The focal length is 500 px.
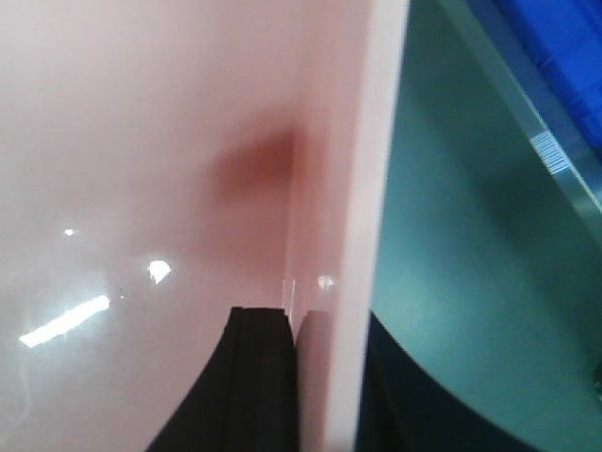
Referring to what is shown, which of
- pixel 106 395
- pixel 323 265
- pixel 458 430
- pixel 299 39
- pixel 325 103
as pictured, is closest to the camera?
pixel 458 430

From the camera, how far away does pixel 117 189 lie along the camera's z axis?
19.3 cm

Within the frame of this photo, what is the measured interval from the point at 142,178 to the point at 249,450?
0.14 meters

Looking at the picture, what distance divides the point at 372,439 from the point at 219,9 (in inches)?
6.30

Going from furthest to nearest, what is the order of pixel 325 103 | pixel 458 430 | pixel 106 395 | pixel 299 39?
1. pixel 106 395
2. pixel 299 39
3. pixel 325 103
4. pixel 458 430

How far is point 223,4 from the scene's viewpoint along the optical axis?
182 millimetres

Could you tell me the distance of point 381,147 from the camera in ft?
0.27

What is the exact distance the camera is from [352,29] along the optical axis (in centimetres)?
9.3

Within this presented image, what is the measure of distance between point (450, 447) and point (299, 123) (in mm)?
130

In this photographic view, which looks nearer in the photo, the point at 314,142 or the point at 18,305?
the point at 314,142

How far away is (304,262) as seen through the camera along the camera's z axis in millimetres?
141

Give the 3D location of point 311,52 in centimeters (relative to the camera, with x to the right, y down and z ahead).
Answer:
(0.3, -5.6, 15.9)

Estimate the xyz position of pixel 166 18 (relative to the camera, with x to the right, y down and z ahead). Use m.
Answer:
(-0.049, -0.076, 0.182)

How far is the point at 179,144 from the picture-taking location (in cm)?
19.2

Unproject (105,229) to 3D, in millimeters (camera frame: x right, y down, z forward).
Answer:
(-74, 1, 192)

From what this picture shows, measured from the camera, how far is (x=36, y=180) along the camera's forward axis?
188 mm

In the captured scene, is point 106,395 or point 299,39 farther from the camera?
point 106,395

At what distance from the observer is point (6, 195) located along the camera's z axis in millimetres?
185

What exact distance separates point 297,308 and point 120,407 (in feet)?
0.34

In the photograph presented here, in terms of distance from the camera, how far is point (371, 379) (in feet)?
0.26

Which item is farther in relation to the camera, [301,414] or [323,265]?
[323,265]

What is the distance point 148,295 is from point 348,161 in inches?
5.35

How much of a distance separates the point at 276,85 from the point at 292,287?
7.6cm
